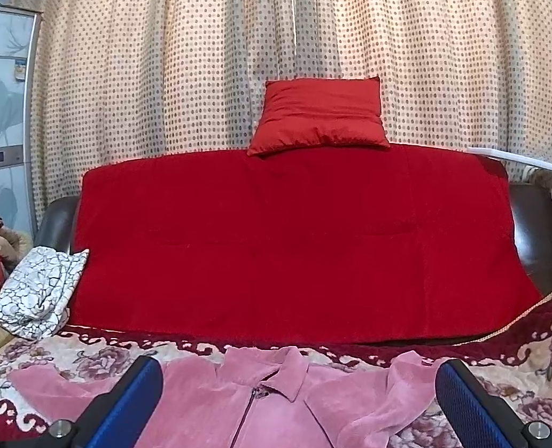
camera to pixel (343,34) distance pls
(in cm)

approximately 107.8 cm

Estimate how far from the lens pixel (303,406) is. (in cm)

approximately 44.2 cm

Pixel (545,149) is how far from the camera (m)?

approximately 1.005 m

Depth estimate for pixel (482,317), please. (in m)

approximately 0.663 m

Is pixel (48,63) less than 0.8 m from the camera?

no

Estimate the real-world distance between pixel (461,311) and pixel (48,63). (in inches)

approximately 72.5 in

